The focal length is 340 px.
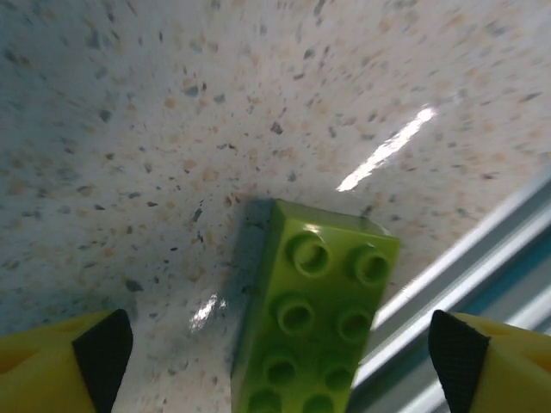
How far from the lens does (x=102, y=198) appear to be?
0.09 metres

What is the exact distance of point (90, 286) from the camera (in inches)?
3.79

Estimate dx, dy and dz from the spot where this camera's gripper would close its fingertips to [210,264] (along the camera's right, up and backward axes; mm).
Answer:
(-21, 17, -7)

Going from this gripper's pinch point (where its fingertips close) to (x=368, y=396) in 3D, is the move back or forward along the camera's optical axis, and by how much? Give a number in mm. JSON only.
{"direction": "forward", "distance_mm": 36}

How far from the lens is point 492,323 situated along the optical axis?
0.08m

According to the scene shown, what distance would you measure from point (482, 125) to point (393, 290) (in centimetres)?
5.9

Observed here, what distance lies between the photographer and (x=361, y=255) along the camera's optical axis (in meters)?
0.08

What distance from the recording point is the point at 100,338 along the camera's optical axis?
0.08m

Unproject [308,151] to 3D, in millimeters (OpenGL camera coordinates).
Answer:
(10, 16, -96)

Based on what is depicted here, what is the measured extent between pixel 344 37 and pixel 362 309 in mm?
73

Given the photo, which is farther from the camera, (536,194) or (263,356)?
(536,194)

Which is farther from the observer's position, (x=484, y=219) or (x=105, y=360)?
(x=484, y=219)

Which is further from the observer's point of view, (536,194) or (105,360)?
(536,194)

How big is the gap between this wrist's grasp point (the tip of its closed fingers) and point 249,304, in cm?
1.5

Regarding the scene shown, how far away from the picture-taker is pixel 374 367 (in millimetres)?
122

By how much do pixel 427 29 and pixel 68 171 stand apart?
106 millimetres

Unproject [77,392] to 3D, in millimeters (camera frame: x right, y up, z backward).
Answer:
(-42, -40, -70)

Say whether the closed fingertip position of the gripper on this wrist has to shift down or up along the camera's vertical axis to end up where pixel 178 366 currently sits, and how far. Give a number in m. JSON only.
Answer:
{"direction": "down", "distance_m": 0.017}

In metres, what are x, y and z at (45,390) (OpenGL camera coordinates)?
(-0.042, -0.034, -0.061)

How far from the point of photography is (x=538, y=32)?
9.8 cm

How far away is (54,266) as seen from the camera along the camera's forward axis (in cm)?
9.3

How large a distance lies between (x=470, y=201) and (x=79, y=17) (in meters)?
0.12

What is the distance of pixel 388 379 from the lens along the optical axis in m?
0.13

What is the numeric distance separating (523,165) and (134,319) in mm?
132
